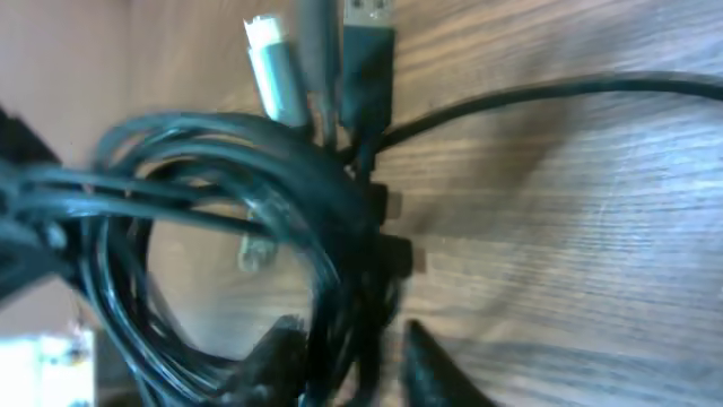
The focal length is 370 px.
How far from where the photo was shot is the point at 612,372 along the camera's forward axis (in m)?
0.122

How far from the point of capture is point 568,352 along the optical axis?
0.435 ft

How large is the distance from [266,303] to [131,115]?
73.1cm

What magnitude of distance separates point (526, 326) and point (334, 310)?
0.093 meters

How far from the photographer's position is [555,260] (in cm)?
13.6

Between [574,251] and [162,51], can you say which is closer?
[574,251]

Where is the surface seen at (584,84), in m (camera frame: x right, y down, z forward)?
(0.080, -0.042, 0.128)

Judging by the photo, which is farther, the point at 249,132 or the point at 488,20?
the point at 488,20

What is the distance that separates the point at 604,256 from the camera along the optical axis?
124 mm

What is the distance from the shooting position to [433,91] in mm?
179

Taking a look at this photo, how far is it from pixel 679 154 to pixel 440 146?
0.291 ft

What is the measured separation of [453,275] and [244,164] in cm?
11.7

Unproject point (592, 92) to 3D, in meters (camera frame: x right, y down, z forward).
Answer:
(0.081, -0.038, 0.126)

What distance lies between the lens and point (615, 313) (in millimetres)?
122

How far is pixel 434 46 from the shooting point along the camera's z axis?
0.584 feet

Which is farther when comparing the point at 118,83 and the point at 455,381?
the point at 118,83

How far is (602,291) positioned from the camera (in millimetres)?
125
